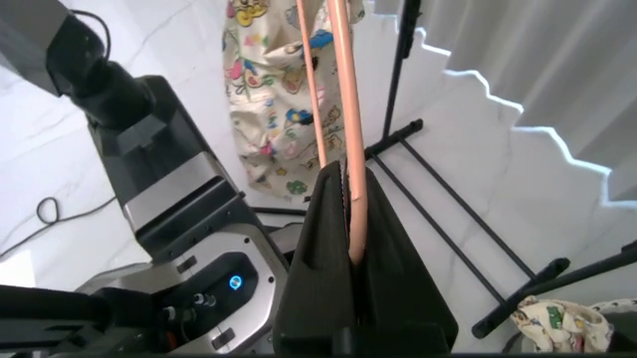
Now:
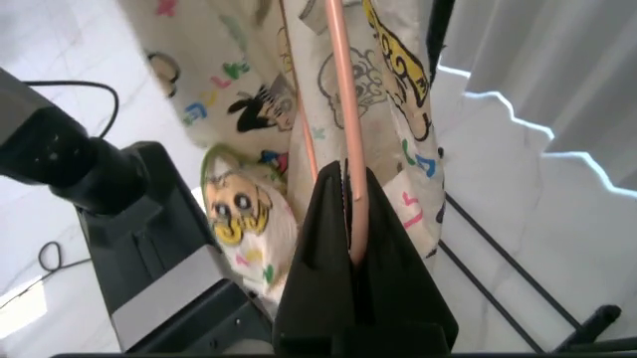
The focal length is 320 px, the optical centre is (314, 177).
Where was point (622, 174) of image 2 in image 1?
[580, 148]
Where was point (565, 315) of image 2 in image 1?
[523, 267]
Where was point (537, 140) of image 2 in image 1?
[509, 116]
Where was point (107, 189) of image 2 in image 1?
[120, 105]
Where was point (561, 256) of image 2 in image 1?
[523, 217]
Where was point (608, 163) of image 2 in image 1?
[570, 136]
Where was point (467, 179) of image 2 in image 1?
[443, 149]
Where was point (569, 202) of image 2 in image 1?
[534, 171]
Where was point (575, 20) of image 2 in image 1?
[544, 0]
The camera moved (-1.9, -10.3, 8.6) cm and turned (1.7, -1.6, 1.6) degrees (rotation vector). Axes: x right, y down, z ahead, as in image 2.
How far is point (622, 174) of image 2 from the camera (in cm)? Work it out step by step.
Same point in image 1: (580, 148)
Lens distortion: too large to triangulate
Depth ≈ 108.4 cm
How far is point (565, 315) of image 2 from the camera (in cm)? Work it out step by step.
Same point in image 1: (523, 267)
Lens distortion: too large to triangulate
Depth ≈ 93.8 cm
